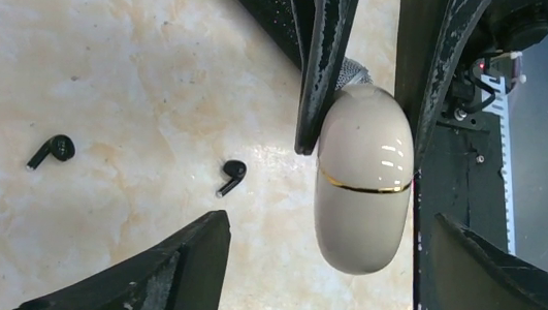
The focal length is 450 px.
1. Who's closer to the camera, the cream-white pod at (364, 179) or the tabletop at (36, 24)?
the cream-white pod
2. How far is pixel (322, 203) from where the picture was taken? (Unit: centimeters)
approximately 10.3 centimeters
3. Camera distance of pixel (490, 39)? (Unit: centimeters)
approximately 41.0 centimeters
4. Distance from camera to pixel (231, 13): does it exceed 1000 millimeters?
no
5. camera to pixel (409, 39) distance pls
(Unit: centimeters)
approximately 12.7 centimeters
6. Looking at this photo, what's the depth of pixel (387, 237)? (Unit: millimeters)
approximately 101 millimeters
